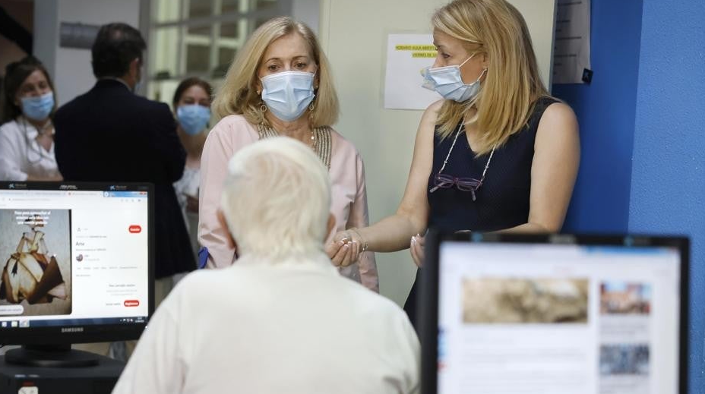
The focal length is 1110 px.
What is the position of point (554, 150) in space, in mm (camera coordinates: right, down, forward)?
(506, -116, 2792)

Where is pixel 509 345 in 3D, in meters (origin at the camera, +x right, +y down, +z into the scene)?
(0.21, 0.20, 1.51)

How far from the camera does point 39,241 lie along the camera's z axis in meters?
2.67

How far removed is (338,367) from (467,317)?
0.27 metres

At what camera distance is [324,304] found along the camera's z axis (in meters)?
1.72

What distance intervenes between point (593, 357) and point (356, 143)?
229cm

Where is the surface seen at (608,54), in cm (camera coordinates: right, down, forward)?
(82, -46, 358)

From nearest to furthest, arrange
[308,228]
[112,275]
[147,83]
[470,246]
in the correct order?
[470,246] → [308,228] → [112,275] → [147,83]

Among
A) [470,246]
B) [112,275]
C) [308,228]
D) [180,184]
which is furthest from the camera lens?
[180,184]

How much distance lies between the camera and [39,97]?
5237 millimetres

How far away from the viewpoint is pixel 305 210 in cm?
175

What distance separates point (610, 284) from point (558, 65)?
91.0 inches

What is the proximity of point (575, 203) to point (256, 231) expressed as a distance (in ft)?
6.96

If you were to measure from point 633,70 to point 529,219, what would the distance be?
893mm

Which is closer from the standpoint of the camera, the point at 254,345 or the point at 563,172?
the point at 254,345

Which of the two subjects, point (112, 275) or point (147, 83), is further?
point (147, 83)

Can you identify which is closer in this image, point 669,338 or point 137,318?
point 669,338

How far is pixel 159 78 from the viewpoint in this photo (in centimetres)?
910

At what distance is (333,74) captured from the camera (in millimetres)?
3637

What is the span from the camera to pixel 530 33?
3.63 meters

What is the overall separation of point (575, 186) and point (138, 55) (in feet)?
5.59

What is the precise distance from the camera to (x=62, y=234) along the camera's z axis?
2698mm

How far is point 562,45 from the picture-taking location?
149 inches
